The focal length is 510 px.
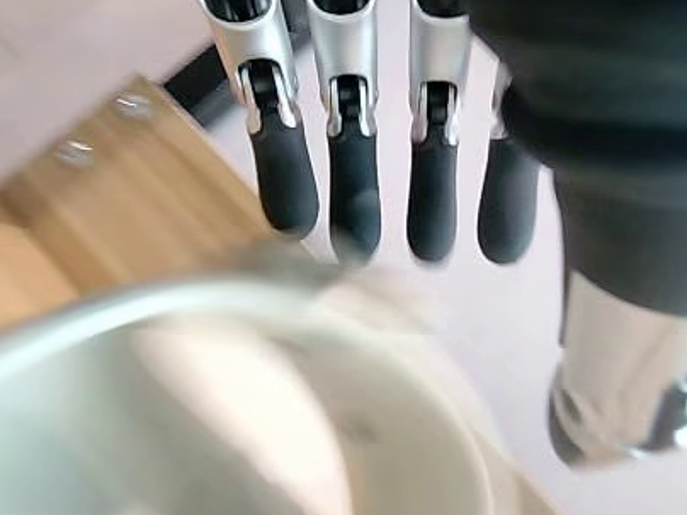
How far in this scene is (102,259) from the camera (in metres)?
0.177

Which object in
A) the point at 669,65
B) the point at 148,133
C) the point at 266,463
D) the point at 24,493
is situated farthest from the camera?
the point at 148,133

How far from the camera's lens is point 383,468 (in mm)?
140

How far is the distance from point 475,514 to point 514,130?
5.16 inches

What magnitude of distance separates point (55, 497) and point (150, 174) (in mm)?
104

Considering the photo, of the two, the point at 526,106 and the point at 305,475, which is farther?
the point at 305,475

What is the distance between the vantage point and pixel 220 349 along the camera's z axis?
5.51 inches

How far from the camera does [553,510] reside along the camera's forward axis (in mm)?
165

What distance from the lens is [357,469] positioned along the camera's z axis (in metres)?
0.140

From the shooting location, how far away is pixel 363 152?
14.9 centimetres

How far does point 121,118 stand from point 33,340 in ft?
0.310

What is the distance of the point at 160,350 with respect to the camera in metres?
0.133

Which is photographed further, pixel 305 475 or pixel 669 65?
pixel 305 475

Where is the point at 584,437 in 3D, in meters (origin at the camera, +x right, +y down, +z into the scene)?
(0.040, 0.030, 0.086)

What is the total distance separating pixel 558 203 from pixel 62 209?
165mm

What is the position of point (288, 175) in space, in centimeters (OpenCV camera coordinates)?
(-1.6, -2.4, 15.1)

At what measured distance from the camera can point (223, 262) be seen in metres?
0.178

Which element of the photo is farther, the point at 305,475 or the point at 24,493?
the point at 305,475

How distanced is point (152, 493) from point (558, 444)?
88mm

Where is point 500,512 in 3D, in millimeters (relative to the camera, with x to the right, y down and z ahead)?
(48, 77, 162)

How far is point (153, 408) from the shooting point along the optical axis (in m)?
0.127

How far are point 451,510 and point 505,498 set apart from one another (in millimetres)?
20

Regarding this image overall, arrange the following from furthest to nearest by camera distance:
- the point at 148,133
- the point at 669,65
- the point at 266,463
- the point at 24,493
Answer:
the point at 148,133, the point at 266,463, the point at 24,493, the point at 669,65
